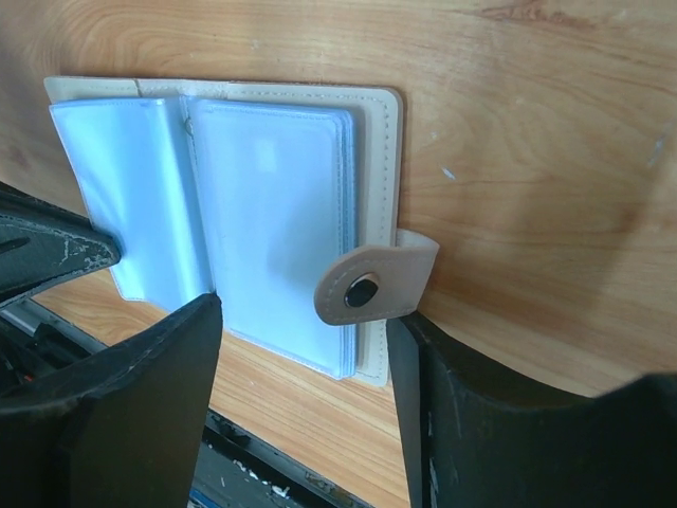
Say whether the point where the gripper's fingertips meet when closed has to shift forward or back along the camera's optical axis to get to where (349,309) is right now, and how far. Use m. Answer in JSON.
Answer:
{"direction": "back", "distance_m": 0.031}

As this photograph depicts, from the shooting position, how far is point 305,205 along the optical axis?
0.470 feet

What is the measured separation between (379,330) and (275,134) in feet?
0.239

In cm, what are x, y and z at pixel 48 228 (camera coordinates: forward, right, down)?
(18.0, -11.9, -1.1)

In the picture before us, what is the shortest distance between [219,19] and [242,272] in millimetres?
87

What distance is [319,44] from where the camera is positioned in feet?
0.416

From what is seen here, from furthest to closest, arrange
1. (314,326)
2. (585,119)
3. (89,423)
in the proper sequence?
(314,326) → (585,119) → (89,423)

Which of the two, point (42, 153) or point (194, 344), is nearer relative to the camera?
point (194, 344)

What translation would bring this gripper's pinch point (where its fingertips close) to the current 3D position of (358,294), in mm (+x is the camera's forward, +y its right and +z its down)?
(-32, 17, -7)

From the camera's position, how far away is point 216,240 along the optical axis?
0.568 ft

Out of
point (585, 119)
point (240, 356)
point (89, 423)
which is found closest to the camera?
point (89, 423)

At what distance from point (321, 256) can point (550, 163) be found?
0.072m

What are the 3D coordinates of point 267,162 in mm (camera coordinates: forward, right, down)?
(144, -23, -29)

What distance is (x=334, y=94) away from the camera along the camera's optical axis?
129mm

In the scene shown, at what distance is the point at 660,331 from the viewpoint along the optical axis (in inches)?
4.49

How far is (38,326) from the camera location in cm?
33.3

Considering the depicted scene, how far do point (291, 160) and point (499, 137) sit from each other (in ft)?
0.197

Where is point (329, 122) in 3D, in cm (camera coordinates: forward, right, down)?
(12.7, -0.3, -3.7)

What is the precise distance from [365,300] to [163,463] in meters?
0.060

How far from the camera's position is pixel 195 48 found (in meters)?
0.149

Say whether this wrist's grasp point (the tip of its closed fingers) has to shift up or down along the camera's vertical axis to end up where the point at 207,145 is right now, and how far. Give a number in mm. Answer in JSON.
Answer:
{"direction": "up", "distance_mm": 54}

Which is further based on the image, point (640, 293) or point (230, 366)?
point (230, 366)

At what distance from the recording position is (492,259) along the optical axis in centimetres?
12.8

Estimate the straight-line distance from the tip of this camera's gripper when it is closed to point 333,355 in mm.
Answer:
27

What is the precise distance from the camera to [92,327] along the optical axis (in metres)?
0.282

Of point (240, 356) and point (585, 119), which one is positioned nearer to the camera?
point (585, 119)

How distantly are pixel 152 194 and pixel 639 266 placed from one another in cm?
16.3
